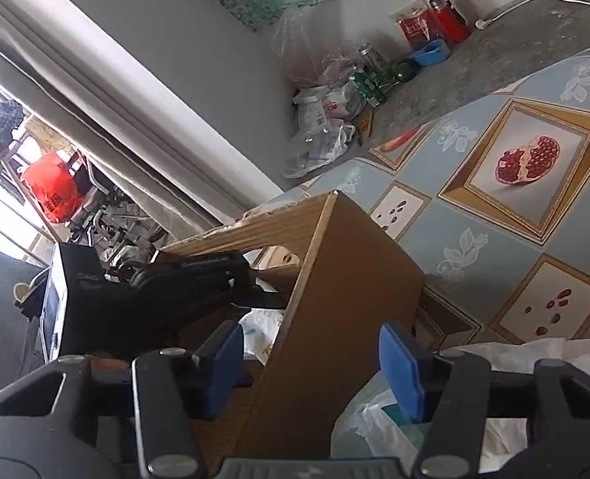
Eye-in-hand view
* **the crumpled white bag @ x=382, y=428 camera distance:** 19.4 centimeters.
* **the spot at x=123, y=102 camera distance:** 156.4 centimeters.
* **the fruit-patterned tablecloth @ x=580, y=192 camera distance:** 31.7 centimeters.
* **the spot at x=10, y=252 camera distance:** 232.3 centimeters.
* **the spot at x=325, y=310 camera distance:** 30.6 centimeters.
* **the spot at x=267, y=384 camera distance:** 25.9 centimeters.
